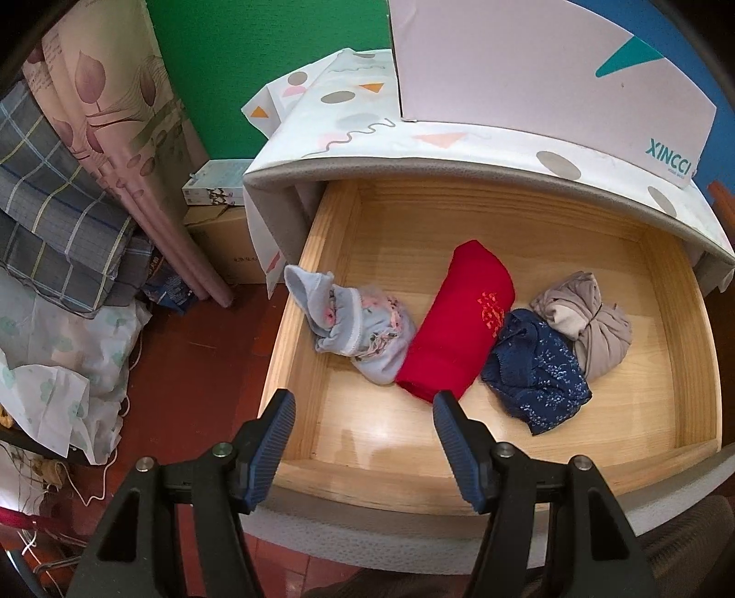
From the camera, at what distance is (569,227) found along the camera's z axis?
0.26m

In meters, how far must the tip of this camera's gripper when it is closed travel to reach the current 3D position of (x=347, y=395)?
0.10

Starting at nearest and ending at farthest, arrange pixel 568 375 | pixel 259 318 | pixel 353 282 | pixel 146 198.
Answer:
1. pixel 568 375
2. pixel 353 282
3. pixel 146 198
4. pixel 259 318

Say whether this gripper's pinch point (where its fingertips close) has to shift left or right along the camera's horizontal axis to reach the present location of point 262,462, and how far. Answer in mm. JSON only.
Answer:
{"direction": "left", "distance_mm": 30}

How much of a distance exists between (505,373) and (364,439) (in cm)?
11.9

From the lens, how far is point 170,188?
0.43m

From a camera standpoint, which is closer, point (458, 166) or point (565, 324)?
point (458, 166)

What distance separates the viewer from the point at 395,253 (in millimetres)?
278

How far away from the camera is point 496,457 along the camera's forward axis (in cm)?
6.8

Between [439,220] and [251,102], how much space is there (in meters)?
0.37

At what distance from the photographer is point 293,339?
0.560ft

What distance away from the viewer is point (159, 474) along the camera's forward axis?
0.06 m

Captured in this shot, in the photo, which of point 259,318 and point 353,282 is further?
point 259,318

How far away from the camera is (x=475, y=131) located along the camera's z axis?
14.5 centimetres

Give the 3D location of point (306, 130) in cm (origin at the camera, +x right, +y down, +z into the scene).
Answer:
(-4.1, -13.4, 16.9)

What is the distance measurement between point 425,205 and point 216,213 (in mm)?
436

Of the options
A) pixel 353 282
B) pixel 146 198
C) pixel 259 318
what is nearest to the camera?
pixel 353 282

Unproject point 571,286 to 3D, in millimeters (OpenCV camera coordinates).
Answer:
(180, -27, 195)

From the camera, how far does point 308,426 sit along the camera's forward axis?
197mm

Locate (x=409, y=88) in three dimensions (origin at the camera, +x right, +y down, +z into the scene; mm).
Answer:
(30, -146, 135)

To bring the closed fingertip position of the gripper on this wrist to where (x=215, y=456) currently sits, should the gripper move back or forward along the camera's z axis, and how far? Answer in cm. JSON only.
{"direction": "back", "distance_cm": 6.3}

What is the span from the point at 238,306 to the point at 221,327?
0.07 m

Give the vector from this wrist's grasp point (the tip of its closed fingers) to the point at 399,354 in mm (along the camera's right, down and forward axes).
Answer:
(27, -7, 74)

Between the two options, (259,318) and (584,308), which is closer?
(584,308)

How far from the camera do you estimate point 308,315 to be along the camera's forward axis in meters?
0.18

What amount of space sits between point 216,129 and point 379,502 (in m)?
0.71

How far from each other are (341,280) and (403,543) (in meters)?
0.21
